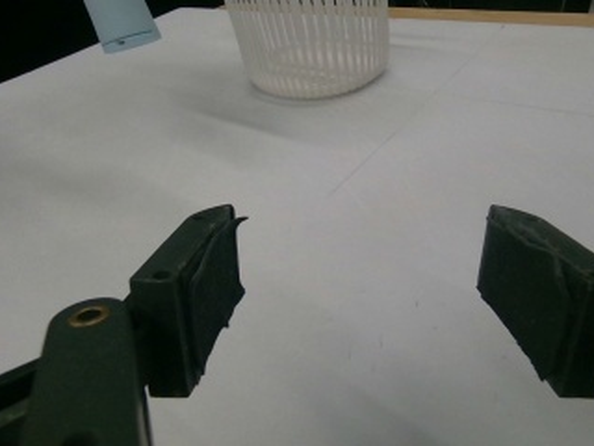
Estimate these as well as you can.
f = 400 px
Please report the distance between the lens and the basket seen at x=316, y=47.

The basket seen at x=316, y=47 is at a depth of 28.5 cm.

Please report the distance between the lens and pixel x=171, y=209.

Pixel x=171, y=209 is at a depth of 24.6 cm.

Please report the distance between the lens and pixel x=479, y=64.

Pixel x=479, y=64 is at a depth of 31.0 cm.

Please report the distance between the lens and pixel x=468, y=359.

Pixel x=468, y=359 is at a depth of 14.1 cm.

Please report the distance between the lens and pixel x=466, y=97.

Pixel x=466, y=97 is at a depth of 27.5 cm.

